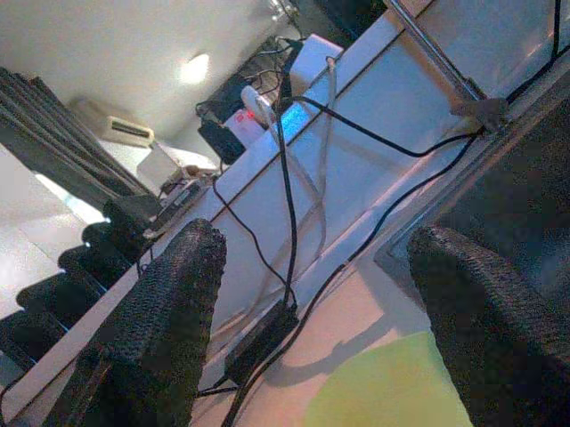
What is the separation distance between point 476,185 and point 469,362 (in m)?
0.456

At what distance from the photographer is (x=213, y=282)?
93mm

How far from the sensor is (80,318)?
2.131ft

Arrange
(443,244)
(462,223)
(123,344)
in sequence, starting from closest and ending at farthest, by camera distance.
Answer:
(123,344)
(443,244)
(462,223)

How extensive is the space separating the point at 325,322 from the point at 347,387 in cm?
16.3

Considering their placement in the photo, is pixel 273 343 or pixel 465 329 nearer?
pixel 465 329

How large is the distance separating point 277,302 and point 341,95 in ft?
1.089

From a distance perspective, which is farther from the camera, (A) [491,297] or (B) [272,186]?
(B) [272,186]

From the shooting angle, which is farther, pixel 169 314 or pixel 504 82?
pixel 504 82

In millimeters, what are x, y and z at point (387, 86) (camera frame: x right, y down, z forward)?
(144, -187, 525)

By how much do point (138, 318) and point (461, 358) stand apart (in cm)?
6.7

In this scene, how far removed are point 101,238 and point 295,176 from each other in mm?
369

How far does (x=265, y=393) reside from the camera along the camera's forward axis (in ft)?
1.467

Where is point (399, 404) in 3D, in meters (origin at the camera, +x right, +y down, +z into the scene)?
(0.078, 0.135, 0.256)

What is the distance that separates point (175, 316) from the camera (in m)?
0.068

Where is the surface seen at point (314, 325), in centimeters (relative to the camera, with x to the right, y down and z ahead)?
(3.5, 15.1, 49.3)

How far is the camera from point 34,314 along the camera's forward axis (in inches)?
24.73

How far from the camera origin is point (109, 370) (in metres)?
0.058

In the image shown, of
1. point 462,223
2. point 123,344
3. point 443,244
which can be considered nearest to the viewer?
point 123,344

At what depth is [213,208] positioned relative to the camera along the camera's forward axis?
0.548m

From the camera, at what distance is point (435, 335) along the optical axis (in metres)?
0.092

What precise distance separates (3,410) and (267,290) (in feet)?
1.652

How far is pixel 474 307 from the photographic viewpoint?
0.074m
